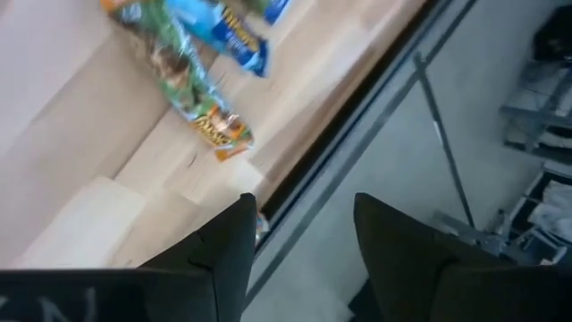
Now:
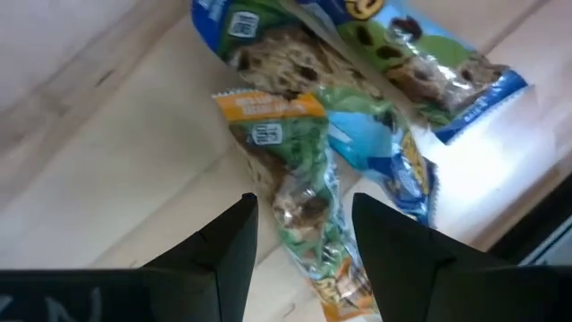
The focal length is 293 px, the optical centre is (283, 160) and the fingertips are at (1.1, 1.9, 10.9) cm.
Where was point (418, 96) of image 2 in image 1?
out of view
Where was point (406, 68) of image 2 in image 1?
out of view
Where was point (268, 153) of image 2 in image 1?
[137, 27]
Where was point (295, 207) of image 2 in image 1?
[165, 63]
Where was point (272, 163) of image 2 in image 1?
[141, 34]
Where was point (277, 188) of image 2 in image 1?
[148, 50]
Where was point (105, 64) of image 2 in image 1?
out of view
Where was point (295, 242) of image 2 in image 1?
[173, 92]
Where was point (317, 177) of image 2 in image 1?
[175, 43]
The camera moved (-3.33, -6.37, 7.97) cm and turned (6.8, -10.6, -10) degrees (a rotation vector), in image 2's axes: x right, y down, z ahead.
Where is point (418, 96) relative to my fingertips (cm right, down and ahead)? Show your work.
In image 1: out of view, so can't triangulate
Estimated depth ≈ 11.7 cm
Right of the camera = (x − centre x) × depth ÷ focal length = (418 − 283) × 11.7 ÷ 293 = 5.4 cm
Down from the camera = (y − centre y) × depth ÷ focal length = (96 − 160) × 11.7 ÷ 293 = -2.6 cm
From the fingertips = (right, down, depth) − fingertips = (5.4, -2.6, 11.7) − (1.1, 1.9, 10.9) = (4.3, -4.5, 0.8) cm
Between the fingers? no
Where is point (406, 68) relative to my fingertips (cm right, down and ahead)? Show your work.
In image 1: out of view, so can't triangulate
Estimated depth ≈ 10.4 cm
Right of the camera = (x − centre x) × depth ÷ focal length = (406 − 283) × 10.4 ÷ 293 = 4.4 cm
Down from the camera = (y − centre y) × depth ÷ focal length = (68 − 160) × 10.4 ÷ 293 = -3.3 cm
From the fingertips = (right, down, depth) − fingertips = (4.4, -3.3, 10.4) − (1.1, 1.9, 10.9) = (3.3, -5.2, -0.5) cm
Between the fingers? no
